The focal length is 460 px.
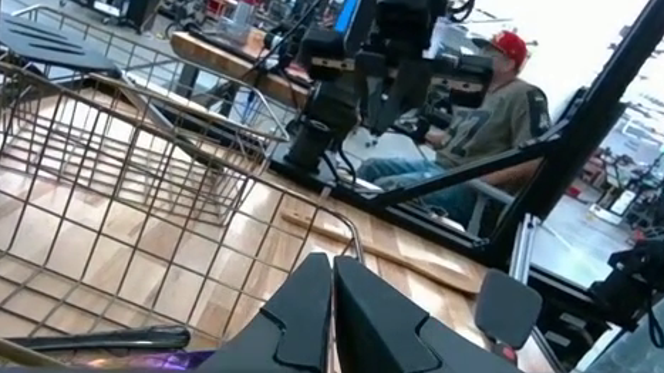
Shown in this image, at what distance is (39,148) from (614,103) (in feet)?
2.65

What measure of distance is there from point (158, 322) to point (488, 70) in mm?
383

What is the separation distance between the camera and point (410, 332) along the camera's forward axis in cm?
7.0

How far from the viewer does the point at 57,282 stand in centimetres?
32.3

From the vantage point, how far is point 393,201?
0.92 meters

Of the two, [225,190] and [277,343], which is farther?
[225,190]

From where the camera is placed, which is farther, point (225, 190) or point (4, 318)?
point (225, 190)

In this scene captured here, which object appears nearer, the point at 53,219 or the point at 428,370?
the point at 428,370

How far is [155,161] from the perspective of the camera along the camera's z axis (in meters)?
0.53

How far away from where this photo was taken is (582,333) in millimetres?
898

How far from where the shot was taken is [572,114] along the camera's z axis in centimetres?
79.2

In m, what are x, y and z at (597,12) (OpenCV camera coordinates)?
(1.943, -1.279, 3.596)

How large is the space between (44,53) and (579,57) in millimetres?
4041

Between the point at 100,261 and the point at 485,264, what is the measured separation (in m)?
0.73

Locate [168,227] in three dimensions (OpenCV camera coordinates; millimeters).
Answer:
(-169, 42, 461)

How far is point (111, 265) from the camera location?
0.37 m

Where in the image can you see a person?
[501, 93]

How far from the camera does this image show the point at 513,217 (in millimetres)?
867
